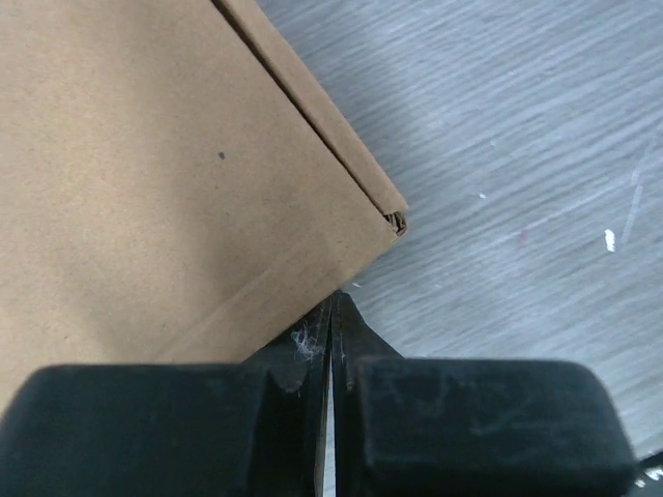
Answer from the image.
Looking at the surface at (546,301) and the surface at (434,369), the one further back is the surface at (546,301).
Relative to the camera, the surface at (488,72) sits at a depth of 140 mm.
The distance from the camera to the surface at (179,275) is 120 mm.
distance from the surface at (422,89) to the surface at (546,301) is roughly 93 mm
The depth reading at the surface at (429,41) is 137 mm.
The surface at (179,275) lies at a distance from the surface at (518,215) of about 119 mm.
